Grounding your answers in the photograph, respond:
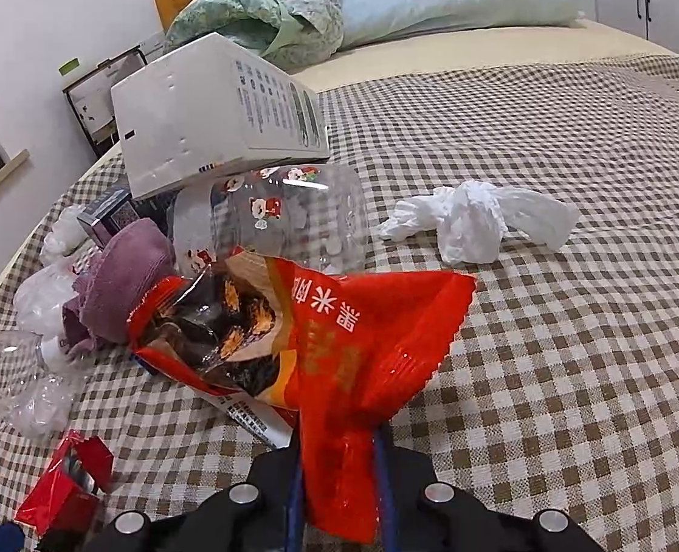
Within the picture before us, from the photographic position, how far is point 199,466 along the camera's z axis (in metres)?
0.139

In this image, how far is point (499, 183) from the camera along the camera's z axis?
0.258m

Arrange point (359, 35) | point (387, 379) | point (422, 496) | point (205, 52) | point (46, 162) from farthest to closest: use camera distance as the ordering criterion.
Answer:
point (46, 162) > point (359, 35) > point (205, 52) > point (387, 379) > point (422, 496)

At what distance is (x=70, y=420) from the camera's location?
19.1cm

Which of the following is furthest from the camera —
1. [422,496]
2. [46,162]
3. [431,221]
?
[46,162]

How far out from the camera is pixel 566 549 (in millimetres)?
49

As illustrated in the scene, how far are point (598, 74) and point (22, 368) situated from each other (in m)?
0.880

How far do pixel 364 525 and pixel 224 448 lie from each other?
8.0cm

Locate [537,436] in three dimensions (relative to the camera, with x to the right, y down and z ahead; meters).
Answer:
(0.074, 0.057, 0.115)

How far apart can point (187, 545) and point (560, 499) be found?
0.384 feet

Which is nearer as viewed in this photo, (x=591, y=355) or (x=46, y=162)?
(x=591, y=355)

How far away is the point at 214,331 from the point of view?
13.3 centimetres

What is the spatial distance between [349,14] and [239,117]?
98.5 centimetres

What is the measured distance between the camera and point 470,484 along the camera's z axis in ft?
0.358

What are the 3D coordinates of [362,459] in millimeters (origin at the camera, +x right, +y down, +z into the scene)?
(7, 53, 100)

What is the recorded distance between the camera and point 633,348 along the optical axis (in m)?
0.131

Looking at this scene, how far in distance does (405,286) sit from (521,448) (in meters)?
0.074

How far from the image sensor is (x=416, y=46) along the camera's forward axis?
0.805m

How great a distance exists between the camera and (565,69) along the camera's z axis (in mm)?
486

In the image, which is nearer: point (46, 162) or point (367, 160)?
point (367, 160)

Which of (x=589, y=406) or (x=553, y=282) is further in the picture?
(x=553, y=282)

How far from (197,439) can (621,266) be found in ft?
0.798

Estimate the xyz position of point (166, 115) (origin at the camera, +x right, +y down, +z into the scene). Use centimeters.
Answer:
(-9.3, -9.1, 17.7)
